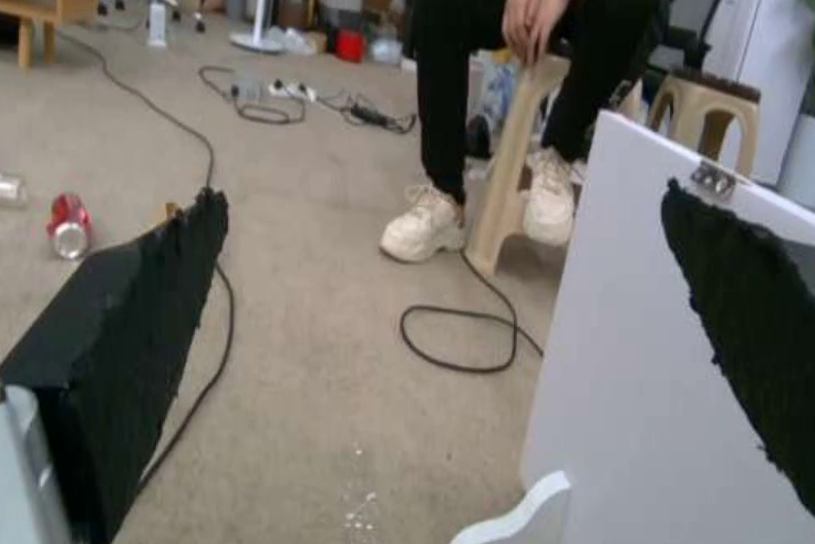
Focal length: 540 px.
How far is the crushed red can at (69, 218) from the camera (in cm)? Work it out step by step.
True span ≈ 11.7 cm
Endpoints: (69, 193), (69, 258)
Span in pixels = 258 − 193 = 65 px
Distance = focal length × true span / span in pixels = 540 × 11.7 / 65 = 97.2 cm
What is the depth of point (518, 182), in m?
1.301
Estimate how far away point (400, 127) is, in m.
2.408
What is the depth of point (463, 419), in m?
0.843
